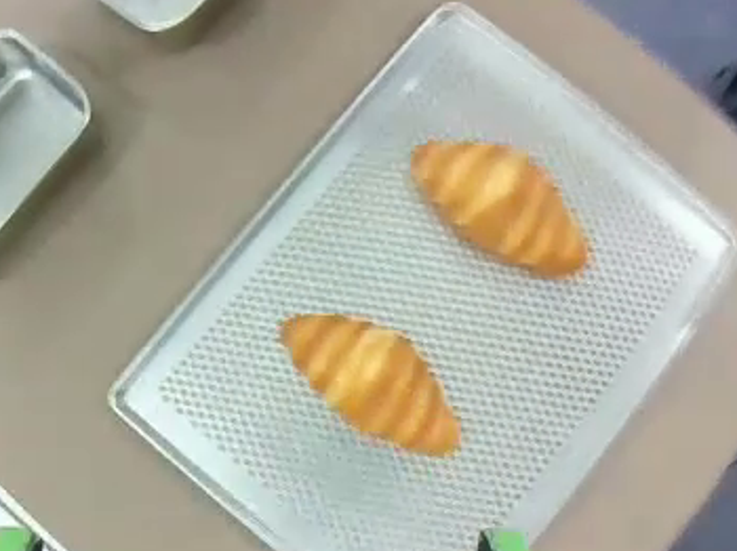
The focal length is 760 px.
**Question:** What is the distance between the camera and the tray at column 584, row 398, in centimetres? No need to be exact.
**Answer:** Maybe 55 centimetres.

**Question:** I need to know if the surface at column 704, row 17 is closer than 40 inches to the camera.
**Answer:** nope

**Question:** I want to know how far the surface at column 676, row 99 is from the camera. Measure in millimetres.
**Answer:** The surface at column 676, row 99 sits about 591 millimetres away.

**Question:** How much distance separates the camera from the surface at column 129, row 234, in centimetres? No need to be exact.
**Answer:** Its depth is about 56 centimetres.

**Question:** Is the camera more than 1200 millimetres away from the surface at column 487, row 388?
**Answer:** nope

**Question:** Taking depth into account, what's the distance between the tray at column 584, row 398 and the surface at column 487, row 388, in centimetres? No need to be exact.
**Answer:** I'd say 7 centimetres.

